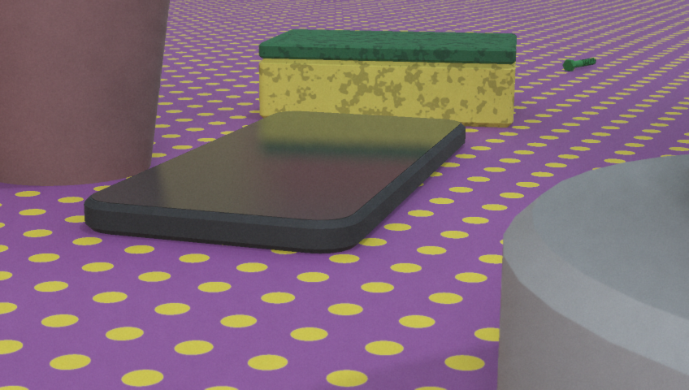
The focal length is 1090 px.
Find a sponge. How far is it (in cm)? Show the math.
Pixel: (391, 74)
Edges: (259, 73), (514, 80)
Apparent size = sqrt((514 - 259)**2 + (80 - 73)**2) = 255 px
Real size ~ 10.0 cm
Distance = focal length * real size / apparent size = 1090 * 10.0 / 255 = 42.7 cm
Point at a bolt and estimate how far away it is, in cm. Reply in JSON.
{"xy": [574, 65], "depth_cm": 59.5}
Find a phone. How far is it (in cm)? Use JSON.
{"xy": [281, 183], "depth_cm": 29.6}
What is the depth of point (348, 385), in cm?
18.5
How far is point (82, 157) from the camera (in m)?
0.326
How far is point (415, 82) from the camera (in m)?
0.426
